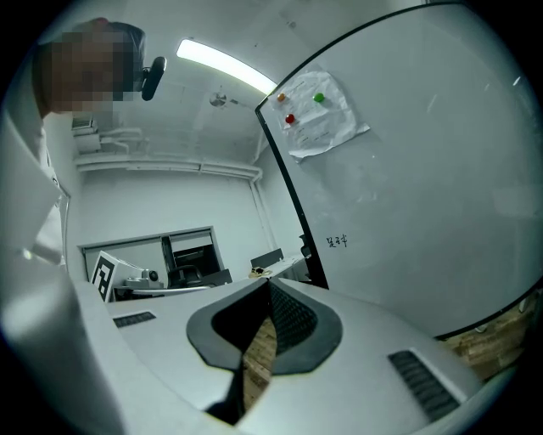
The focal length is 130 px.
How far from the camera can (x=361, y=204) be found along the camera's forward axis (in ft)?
0.798

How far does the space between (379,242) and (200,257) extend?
2.376 meters

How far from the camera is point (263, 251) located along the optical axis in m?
2.725

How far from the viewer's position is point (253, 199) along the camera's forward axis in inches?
121.78

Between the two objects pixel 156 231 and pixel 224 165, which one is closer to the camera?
pixel 156 231

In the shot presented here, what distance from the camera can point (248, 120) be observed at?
7.464 feet

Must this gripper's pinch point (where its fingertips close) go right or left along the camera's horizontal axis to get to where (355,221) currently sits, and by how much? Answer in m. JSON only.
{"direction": "right", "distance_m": 0.196}

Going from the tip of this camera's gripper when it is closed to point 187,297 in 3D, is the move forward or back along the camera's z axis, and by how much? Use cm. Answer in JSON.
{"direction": "back", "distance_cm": 4.9}

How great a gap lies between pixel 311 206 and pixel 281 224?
101.31 inches

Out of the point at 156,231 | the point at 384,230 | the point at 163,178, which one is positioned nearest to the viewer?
the point at 384,230

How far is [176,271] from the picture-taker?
3.106 ft

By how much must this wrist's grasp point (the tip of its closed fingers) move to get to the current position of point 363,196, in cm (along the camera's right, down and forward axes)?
(20.7, -9.4, 13.2)

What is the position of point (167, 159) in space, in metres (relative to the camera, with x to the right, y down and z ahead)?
(-1.657, -0.905, 1.632)

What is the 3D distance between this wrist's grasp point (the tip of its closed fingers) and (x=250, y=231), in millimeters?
2657

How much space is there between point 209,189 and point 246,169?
923 millimetres

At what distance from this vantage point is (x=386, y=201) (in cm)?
20.7

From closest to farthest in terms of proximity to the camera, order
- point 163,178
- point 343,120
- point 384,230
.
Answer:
point 384,230 < point 343,120 < point 163,178

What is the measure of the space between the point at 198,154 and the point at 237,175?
987 mm

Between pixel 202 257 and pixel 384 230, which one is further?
pixel 202 257

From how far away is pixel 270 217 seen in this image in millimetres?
3097

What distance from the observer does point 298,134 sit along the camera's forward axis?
0.324 meters

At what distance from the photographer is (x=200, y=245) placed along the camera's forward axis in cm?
206.2

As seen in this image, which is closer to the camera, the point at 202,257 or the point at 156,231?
the point at 156,231

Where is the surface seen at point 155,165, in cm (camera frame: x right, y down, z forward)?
(-182.4, -79.9, 154.7)

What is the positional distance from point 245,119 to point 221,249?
8.552ft

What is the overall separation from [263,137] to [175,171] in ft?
6.399

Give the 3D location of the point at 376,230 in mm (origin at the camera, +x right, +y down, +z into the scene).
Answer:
(223, 32, 225)
